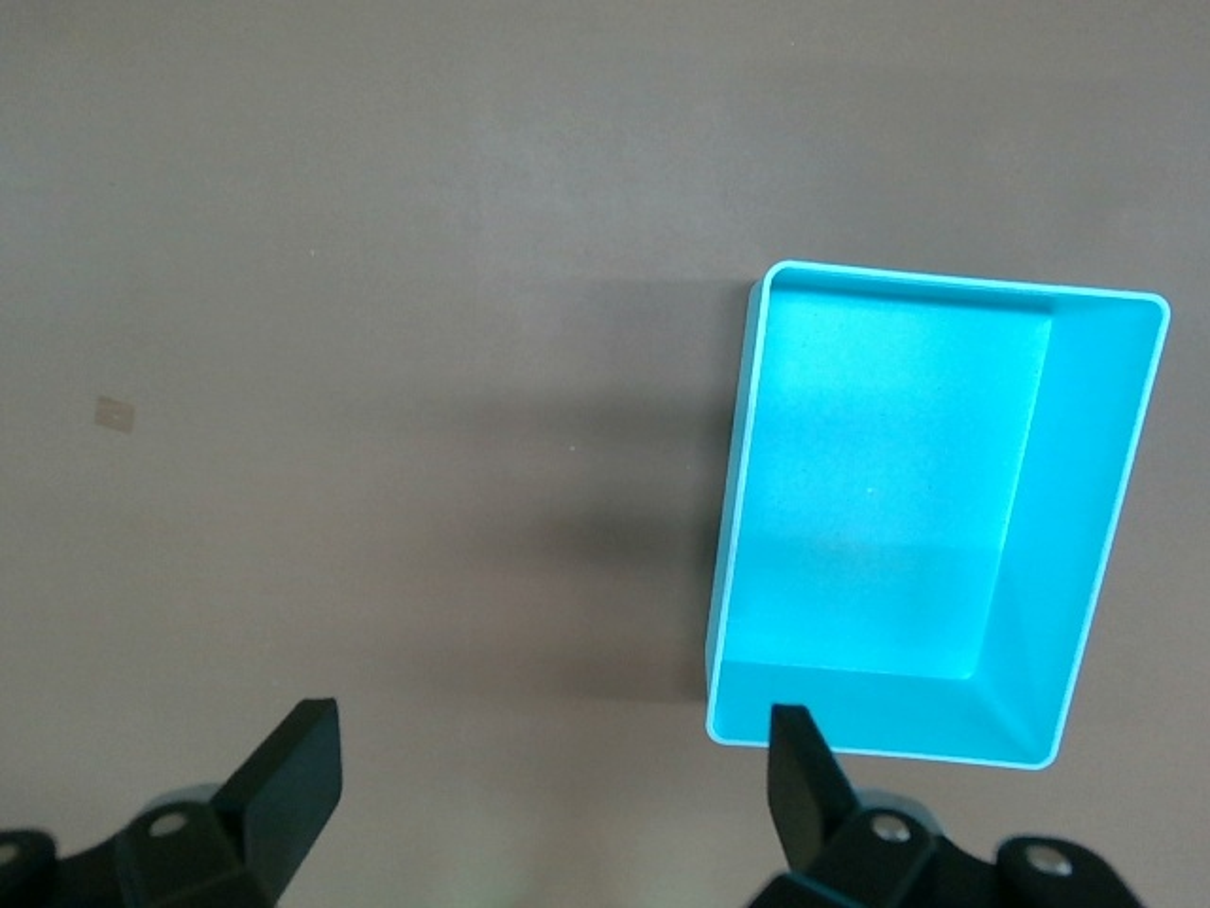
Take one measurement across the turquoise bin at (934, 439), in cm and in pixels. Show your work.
Real span ≈ 24.3 cm
Opposite edges: (727, 492), (1110, 540)
Span in the image = sqrt((1110 - 727)^2 + (540 - 492)^2) = 386 px
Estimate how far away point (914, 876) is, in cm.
9.5
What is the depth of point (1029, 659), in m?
0.524
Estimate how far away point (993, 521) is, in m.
0.559
